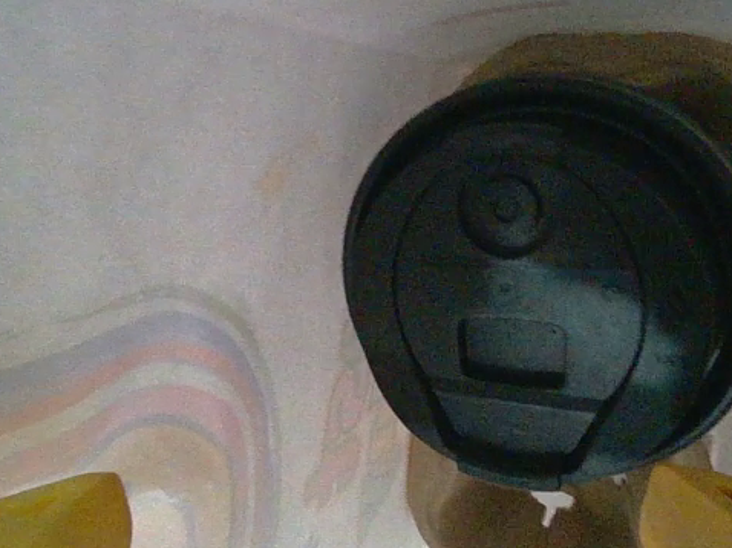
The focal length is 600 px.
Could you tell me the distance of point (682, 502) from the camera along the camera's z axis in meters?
0.08

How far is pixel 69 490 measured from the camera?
8.4cm

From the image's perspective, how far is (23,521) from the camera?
0.247 ft

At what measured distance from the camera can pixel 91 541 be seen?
83 millimetres

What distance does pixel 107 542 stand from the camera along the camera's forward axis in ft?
0.29
